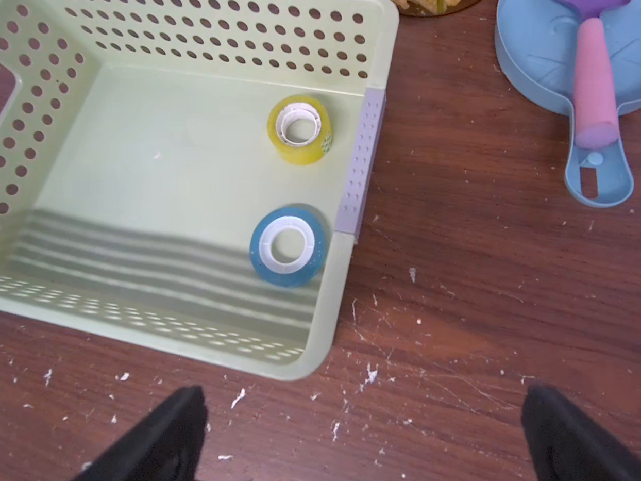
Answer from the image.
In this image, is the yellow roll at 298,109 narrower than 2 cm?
No
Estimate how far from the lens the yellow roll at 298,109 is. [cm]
Roughly 28 cm.
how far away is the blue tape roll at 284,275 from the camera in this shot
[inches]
About 10 in.
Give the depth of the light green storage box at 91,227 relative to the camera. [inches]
About 11 in from the camera.
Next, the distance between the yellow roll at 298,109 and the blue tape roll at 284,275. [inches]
I'd say 5 in.
